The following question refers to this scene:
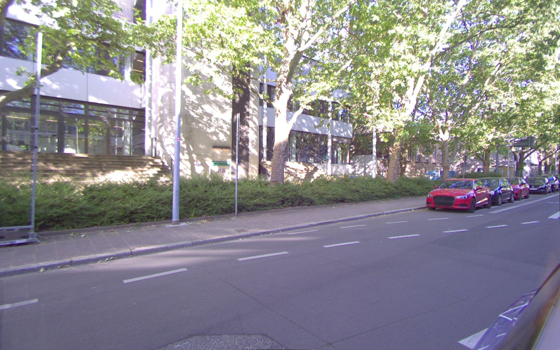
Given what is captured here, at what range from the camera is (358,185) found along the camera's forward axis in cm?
1484

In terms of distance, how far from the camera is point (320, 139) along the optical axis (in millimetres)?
37231

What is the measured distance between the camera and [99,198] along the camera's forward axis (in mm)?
7751

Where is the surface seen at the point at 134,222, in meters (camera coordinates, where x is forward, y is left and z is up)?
(7.51, 3.68, -1.28)

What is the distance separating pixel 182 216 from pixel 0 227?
151 inches

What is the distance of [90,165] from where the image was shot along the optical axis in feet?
44.2

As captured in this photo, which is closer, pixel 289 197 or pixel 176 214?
pixel 176 214

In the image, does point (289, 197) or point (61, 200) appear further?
point (289, 197)

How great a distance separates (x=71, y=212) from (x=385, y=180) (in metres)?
15.0

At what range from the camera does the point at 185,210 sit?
8.69 m

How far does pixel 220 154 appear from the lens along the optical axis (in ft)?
59.2

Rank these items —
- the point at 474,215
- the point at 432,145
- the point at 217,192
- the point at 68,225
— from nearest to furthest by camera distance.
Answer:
the point at 68,225 < the point at 217,192 < the point at 474,215 < the point at 432,145

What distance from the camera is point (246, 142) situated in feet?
63.3

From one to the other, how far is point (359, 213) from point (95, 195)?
8572 millimetres

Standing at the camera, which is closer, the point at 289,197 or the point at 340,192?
the point at 289,197

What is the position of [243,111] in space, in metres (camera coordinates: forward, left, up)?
(19.17, 2.18, 3.84)

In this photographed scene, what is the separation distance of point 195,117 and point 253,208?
357 inches

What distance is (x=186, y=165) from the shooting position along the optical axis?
13.9m

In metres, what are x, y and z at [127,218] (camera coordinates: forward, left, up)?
(7.48, 3.84, -1.16)

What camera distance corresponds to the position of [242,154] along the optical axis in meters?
19.1

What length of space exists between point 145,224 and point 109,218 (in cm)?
85

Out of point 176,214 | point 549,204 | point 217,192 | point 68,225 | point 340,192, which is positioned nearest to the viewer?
point 68,225

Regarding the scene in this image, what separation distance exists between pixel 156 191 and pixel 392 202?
36.0 ft
